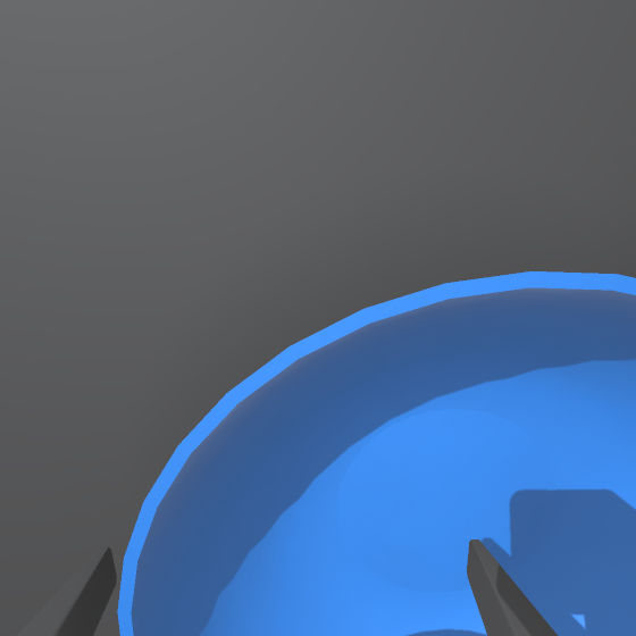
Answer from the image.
Tell me how far it is between pixel x=480, y=162 and the bowl at x=409, y=473. Use inches. Digits only.

3.7

I need to know: is pixel x=240, y=88 nearer the camera than the bowl at x=409, y=473 is?

Yes.

how far away is pixel x=480, y=459 from pixel x=390, y=161
Use inches. Digits only.

3.7

Can you measure pixel x=521, y=491 to pixel x=206, y=369? Use inches. Digits only.

4.3

Let me know the depth of pixel x=521, y=491. Use inches. Digits only.

6.1

dist pixel x=240, y=88 to pixel x=554, y=133? Use inches. Digits only.

3.3

Tell me: pixel x=480, y=459 or pixel x=390, y=161, which is nearer the camera?

pixel x=390, y=161

please estimate depth for pixel x=554, y=133
Use inches. Digits only.

4.9

